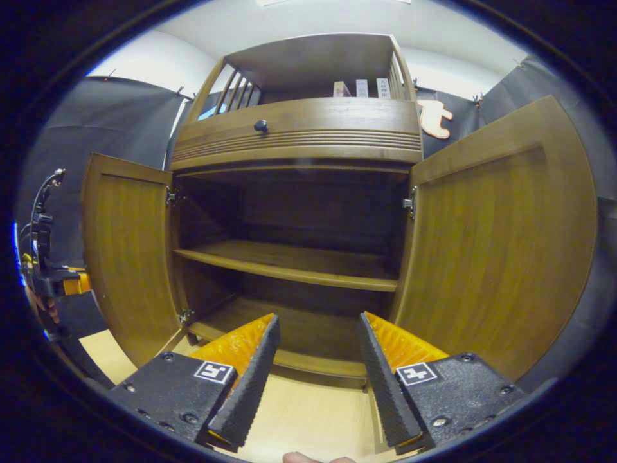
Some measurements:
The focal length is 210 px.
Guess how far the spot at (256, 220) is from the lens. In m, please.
0.731 meters

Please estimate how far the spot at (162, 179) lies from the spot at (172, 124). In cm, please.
104.3 centimeters

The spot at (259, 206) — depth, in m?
0.726 meters

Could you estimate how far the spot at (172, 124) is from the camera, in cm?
96.5 centimeters

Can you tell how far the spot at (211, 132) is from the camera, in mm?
374 millimeters

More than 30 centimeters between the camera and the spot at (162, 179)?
Yes

